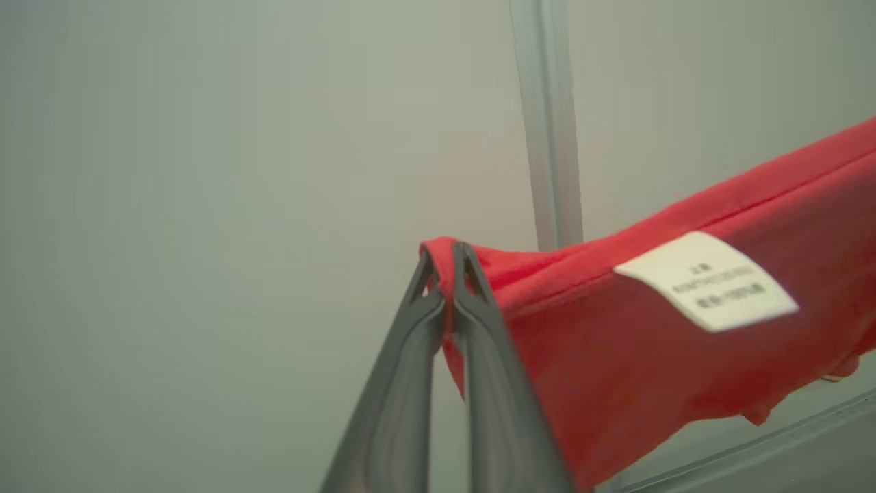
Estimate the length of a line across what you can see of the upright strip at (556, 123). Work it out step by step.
Physical span: about 5.6 cm
Edge pixels: (524, 125), (575, 122)
Span in the image = sqrt((575 - 524)^2 + (125 - 122)^2) = 51 px
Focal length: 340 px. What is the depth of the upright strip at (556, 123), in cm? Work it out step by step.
Depth = focal length * physical span / span in the image = 340 * 5.6 / 51 = 37.3 cm
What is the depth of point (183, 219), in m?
0.294
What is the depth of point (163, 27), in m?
0.256
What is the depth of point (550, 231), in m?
0.378
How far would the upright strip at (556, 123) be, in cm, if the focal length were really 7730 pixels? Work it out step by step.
Depth = focal length * physical span / span in the image = 7730 * 5.6 / 51 = 848.8 cm
